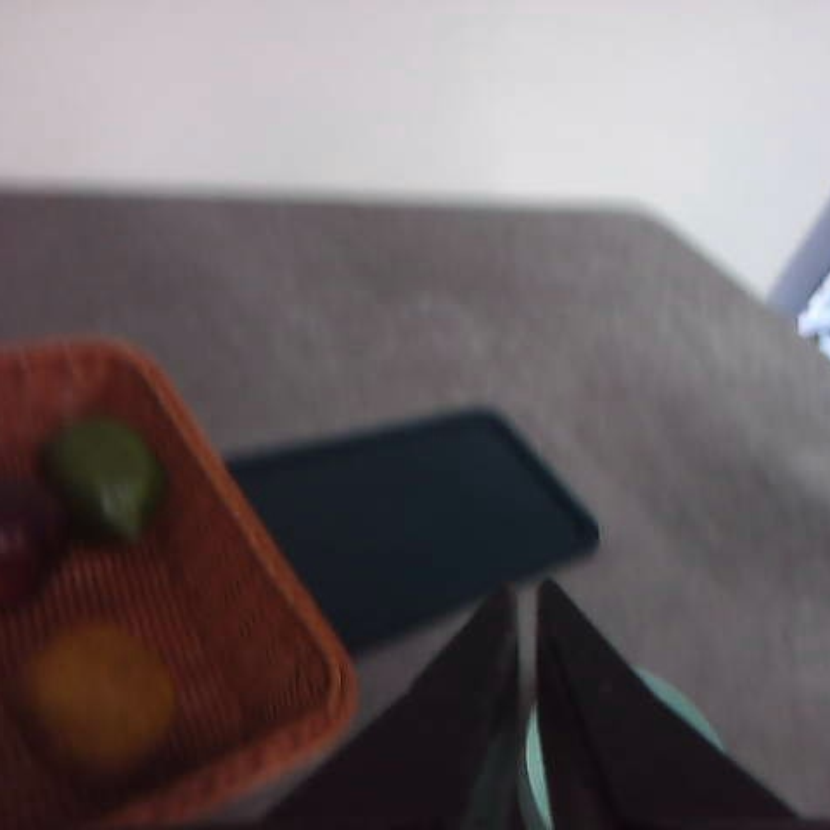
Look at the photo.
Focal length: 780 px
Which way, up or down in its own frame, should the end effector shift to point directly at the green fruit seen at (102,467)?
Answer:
down
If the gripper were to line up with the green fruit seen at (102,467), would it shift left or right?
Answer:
left
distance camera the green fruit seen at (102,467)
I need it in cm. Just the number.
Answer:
41.0
